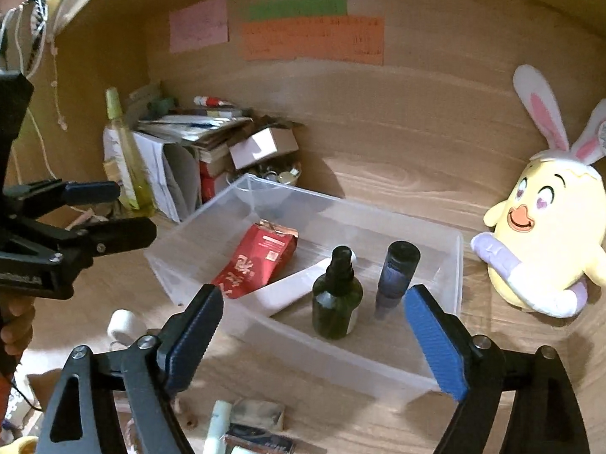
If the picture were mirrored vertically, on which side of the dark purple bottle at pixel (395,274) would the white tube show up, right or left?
left
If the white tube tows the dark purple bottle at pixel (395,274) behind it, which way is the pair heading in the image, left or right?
left
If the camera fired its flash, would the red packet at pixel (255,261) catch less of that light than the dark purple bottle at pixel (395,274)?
yes
